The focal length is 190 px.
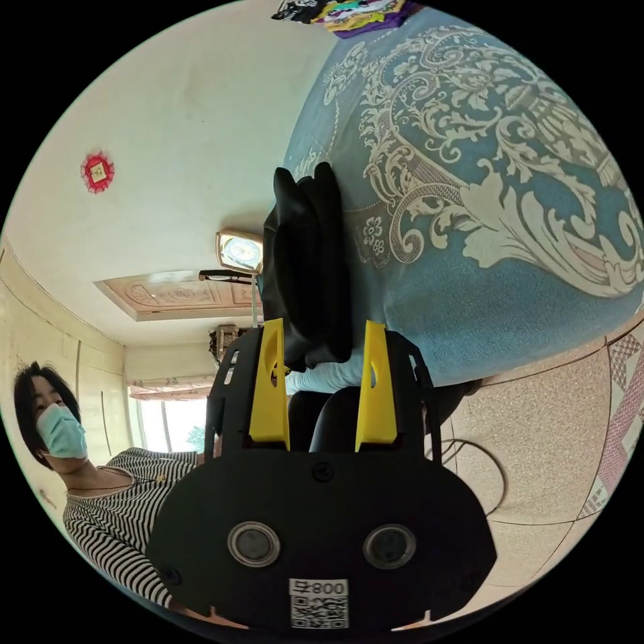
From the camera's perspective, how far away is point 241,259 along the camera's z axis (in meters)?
1.332

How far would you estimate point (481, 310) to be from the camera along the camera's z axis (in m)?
0.102

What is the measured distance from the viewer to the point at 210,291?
1937 millimetres

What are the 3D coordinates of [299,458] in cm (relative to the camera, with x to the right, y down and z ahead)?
(-0.6, 3.9, 4.8)

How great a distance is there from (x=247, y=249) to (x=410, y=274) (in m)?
1.333

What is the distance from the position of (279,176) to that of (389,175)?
22.0 centimetres

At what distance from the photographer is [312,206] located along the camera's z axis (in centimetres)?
26.2

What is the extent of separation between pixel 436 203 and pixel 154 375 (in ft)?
13.908

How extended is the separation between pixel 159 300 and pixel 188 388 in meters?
1.781

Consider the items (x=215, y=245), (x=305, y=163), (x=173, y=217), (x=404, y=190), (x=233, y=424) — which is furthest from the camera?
(x=215, y=245)

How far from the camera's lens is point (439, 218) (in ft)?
0.410

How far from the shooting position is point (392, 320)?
0.618 ft

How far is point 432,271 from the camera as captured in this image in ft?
0.454

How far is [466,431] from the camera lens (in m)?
0.535

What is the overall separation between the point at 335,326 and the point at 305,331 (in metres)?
0.037

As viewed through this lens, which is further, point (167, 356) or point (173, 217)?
point (167, 356)

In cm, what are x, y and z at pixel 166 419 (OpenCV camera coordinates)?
(-302.7, 182.4, 267.2)

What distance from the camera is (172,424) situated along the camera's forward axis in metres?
2.696

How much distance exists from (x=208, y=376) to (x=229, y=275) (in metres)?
2.315

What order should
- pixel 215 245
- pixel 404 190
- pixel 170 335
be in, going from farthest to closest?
pixel 170 335 > pixel 215 245 > pixel 404 190

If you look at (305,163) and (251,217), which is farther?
(251,217)

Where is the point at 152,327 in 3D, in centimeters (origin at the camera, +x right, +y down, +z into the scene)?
(-258.3, 0.9, 221.4)

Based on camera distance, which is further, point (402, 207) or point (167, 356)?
point (167, 356)
